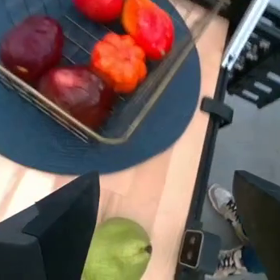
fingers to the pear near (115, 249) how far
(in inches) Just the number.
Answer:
6.7
